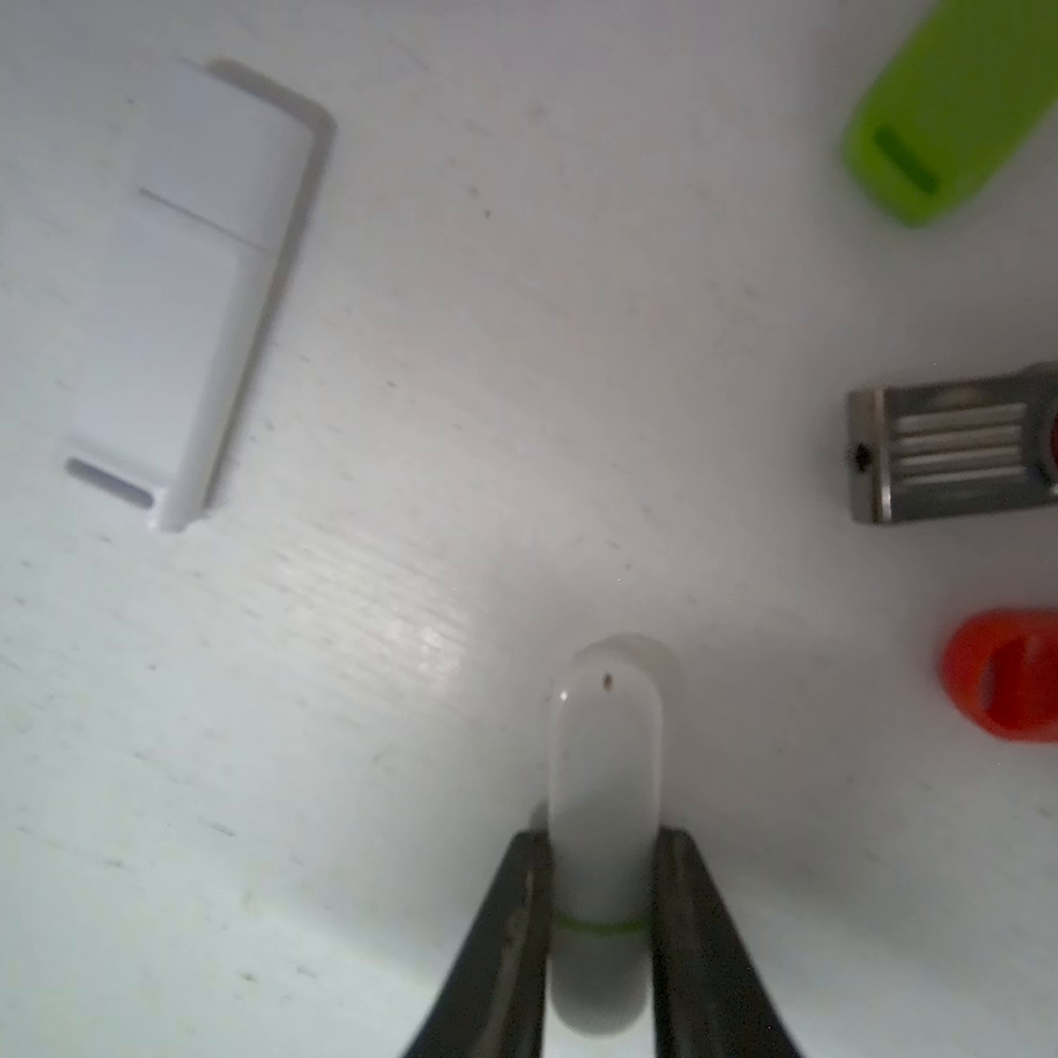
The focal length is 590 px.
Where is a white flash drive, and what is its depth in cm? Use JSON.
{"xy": [223, 160], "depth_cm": 7.7}
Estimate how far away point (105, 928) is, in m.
0.098
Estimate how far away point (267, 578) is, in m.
0.087
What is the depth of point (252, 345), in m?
0.081
